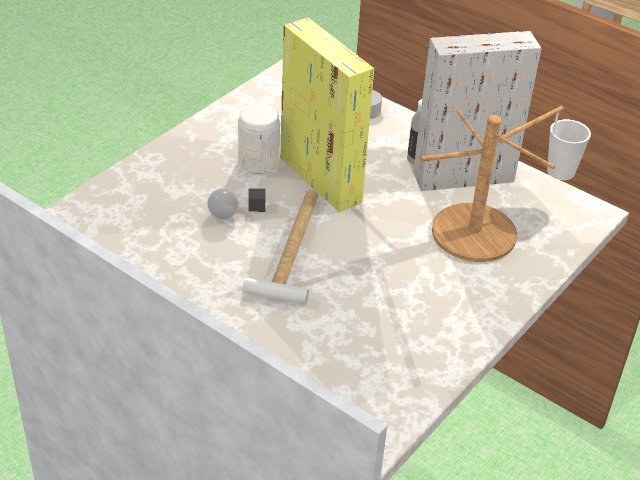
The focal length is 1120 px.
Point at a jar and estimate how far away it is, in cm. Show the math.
Location: (258, 138)
Edges: (259, 103), (259, 173)
Apparent size = 173 - 103 = 70 px
Actual size: about 13.4 cm
Depth = focal length * actual size / apparent size = 1120 * 13.4 / 70 = 214.4 cm
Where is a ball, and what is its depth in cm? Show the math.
Location: (222, 203)
Edges: (207, 203), (237, 203)
Apparent size = 237 - 207 = 30 px
Actual size: about 5.4 cm
Depth = focal length * actual size / apparent size = 1120 * 5.4 / 30 = 201.6 cm
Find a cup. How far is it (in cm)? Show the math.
Location: (567, 148)
Edges: (566, 179), (571, 120)
Apparent size = sqrt((571 - 566)^2 + (179 - 120)^2) = 59 px
Actual size: about 10.6 cm
Depth = focal length * actual size / apparent size = 1120 * 10.6 / 59 = 201.2 cm
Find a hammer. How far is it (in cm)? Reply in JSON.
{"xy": [286, 260], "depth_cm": 194.3}
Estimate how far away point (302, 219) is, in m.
2.03
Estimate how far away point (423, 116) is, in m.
2.08
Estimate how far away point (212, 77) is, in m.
4.02
